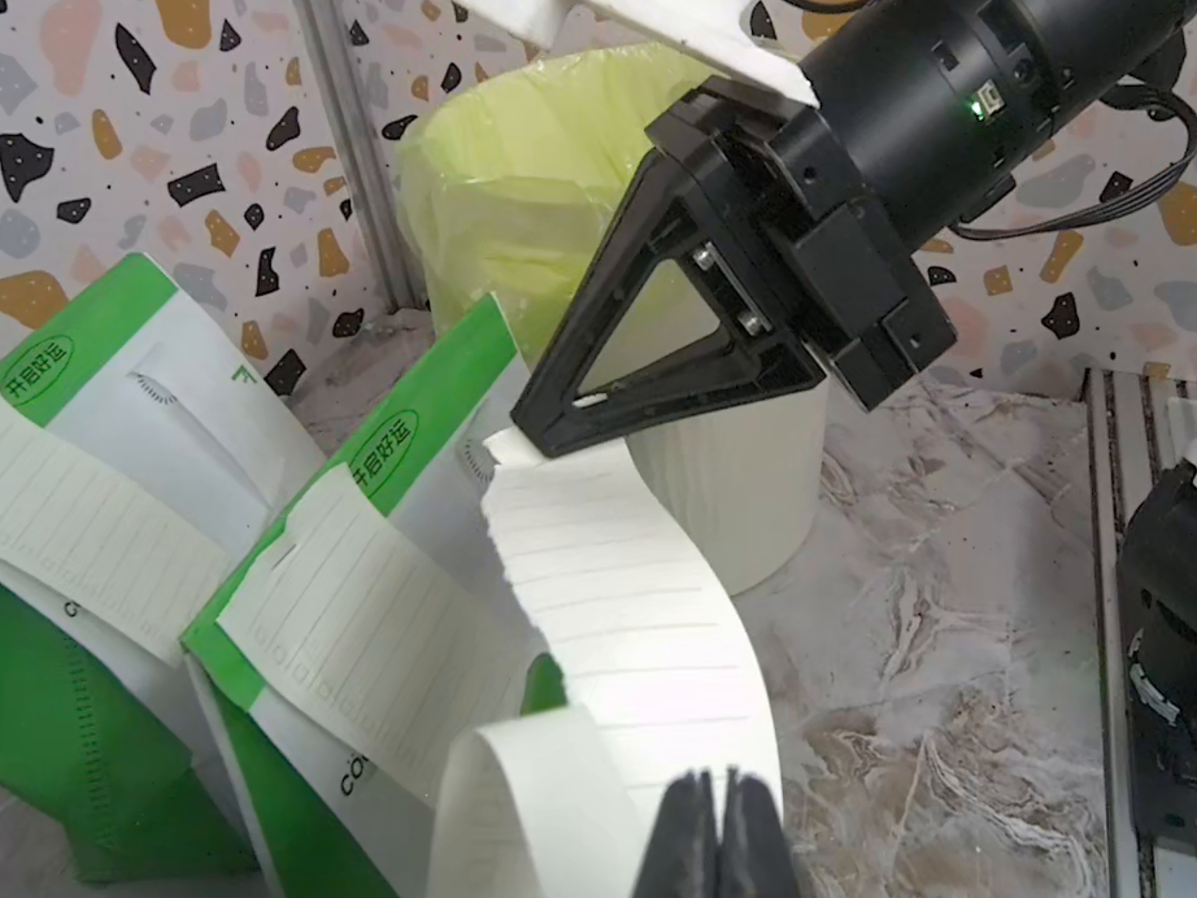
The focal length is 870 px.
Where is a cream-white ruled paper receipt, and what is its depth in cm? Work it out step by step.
Position in the image: (9, 487)
Edges: (26, 573), (103, 465)
Span in the image = √((103 - 26)² + (573 - 465)²) = 133 px
Real span ≈ 5.8 cm
Distance from the camera = focal length × real span / span in the image = 870 × 5.8 / 133 = 37.9 cm
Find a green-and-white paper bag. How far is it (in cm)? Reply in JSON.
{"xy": [148, 412], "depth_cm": 47.2}
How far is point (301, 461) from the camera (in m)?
0.555
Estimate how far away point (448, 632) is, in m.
0.344
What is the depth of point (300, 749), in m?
0.296
